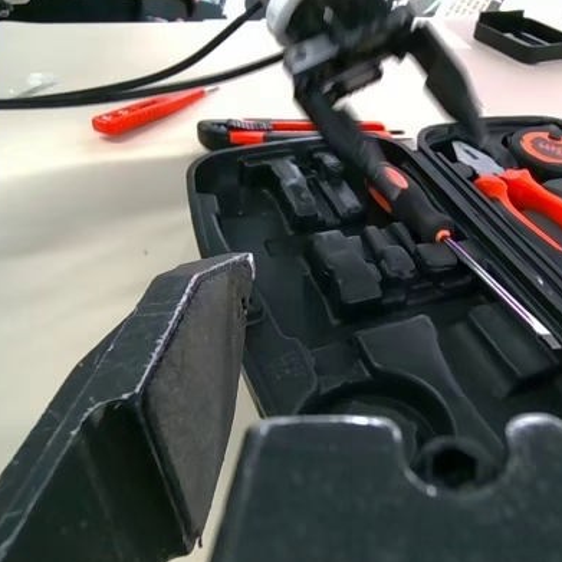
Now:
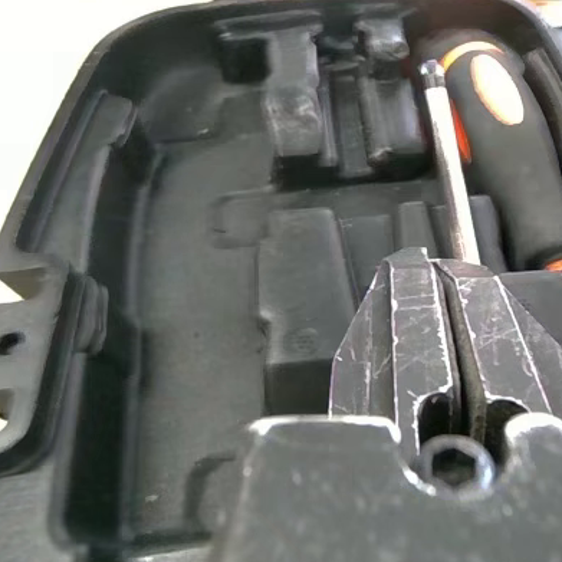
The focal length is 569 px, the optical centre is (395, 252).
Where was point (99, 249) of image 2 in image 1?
hidden
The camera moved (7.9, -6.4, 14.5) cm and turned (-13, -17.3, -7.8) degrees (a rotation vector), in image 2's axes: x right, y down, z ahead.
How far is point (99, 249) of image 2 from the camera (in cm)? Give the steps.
Match in image 1: hidden, so can't triangulate
Depth by eye ≈ 13.2 cm
